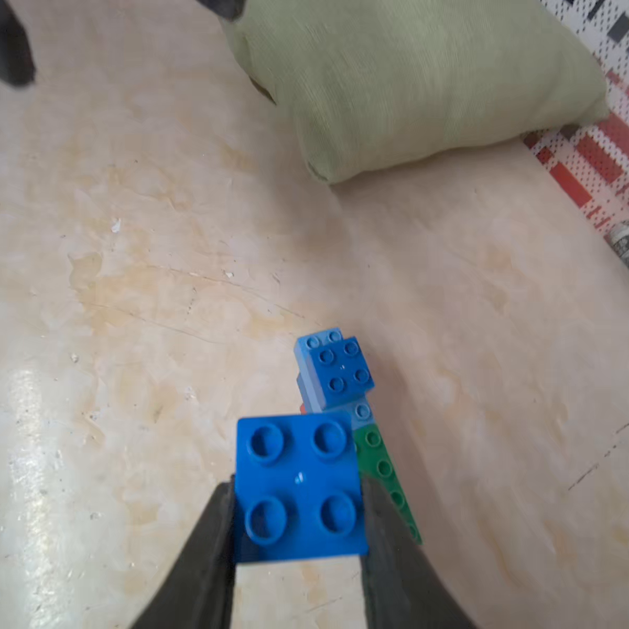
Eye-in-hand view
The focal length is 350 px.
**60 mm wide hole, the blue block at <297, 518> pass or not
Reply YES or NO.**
YES

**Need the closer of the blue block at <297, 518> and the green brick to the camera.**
blue block

